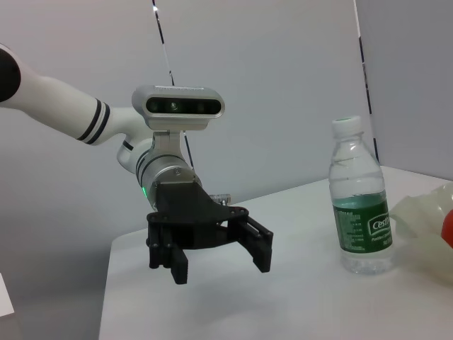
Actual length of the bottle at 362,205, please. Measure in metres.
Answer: I make the bottle at 362,205 about 0.176 m.
